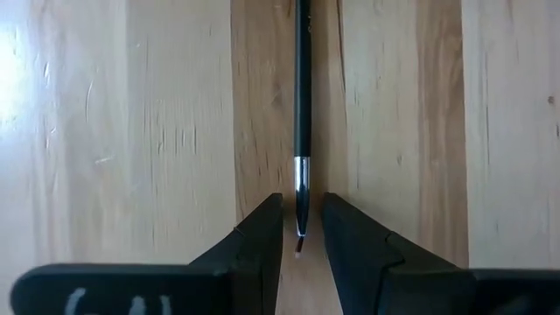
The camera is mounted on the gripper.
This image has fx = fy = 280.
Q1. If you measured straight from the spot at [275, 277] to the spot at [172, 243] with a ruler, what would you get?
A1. 1.6 inches

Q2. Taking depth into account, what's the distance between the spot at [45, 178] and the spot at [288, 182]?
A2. 3.5 inches

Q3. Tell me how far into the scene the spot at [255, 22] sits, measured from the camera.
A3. 3.7 inches

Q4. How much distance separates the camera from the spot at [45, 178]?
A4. 4.0 inches

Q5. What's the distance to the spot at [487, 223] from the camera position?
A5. 3.5 inches

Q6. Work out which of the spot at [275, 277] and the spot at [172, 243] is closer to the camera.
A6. The spot at [275, 277]

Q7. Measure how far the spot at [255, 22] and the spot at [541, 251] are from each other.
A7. 4.6 inches

